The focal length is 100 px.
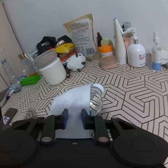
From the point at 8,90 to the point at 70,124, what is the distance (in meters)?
0.585

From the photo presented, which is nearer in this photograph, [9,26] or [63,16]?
[63,16]

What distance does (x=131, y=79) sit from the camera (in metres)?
0.277

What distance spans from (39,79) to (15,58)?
2.247ft

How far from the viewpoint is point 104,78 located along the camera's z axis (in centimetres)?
32.4

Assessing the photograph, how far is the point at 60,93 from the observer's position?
0.328m

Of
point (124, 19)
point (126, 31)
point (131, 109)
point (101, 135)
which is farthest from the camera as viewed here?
point (124, 19)

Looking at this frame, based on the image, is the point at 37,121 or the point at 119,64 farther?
the point at 119,64

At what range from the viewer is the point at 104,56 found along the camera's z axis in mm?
399

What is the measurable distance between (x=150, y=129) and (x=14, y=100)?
555mm

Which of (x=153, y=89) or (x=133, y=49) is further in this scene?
(x=133, y=49)

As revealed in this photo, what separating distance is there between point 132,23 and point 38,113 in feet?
1.814

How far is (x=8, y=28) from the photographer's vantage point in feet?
2.285

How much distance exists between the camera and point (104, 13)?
1.278 ft

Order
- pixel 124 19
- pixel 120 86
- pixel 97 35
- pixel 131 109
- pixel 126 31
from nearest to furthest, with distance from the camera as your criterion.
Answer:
1. pixel 131 109
2. pixel 120 86
3. pixel 126 31
4. pixel 124 19
5. pixel 97 35

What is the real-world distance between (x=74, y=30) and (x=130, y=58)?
0.976ft

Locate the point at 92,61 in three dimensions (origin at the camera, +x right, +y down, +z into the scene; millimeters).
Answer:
(41, -111, 466)

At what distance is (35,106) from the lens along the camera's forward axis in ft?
1.010

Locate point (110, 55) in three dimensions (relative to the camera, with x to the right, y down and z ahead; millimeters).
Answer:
(117, -122, 390)

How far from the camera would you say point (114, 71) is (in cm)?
34.1

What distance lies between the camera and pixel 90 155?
4.3cm

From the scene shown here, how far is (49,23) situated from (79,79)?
55.0 centimetres

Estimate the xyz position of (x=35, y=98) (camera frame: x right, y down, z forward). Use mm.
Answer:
(-196, 59, 349)
